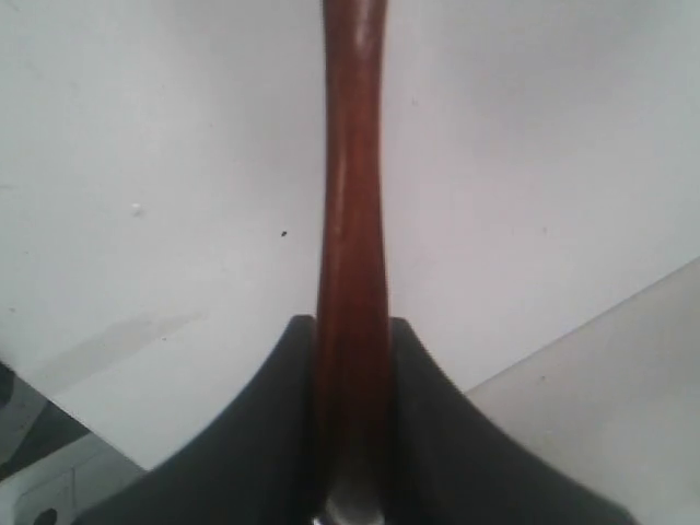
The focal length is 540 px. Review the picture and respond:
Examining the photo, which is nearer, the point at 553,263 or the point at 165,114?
the point at 165,114

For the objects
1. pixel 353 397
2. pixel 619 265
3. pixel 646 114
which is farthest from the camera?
pixel 619 265

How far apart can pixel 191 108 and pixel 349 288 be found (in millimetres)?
140

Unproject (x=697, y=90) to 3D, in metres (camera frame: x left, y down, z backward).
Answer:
(-0.211, -0.089, -0.329)

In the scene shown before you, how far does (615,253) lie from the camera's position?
39.1 centimetres

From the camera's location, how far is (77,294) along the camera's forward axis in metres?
0.23

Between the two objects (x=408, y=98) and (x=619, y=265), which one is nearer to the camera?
(x=408, y=98)

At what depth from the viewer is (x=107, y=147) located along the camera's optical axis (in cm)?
20.4

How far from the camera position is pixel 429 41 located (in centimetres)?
23.4

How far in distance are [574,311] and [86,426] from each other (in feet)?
1.10

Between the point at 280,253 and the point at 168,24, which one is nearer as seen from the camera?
the point at 168,24

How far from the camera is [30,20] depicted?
6.79 inches

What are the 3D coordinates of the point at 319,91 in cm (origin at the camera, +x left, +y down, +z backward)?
(1.2, -6.1, -22.6)

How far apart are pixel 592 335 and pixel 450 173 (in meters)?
0.25

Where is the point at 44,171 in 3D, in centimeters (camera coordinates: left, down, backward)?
(11.1, -2.4, -19.9)

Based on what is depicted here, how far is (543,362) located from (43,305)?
1.175 feet

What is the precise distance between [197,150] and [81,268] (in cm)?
7.0

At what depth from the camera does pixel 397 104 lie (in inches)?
9.65

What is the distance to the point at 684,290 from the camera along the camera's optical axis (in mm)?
474

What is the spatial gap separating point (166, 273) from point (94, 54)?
3.89 inches

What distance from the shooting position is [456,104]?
0.848 ft

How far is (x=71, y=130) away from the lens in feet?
0.64

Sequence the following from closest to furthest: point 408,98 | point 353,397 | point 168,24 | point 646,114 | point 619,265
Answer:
point 353,397, point 168,24, point 408,98, point 646,114, point 619,265
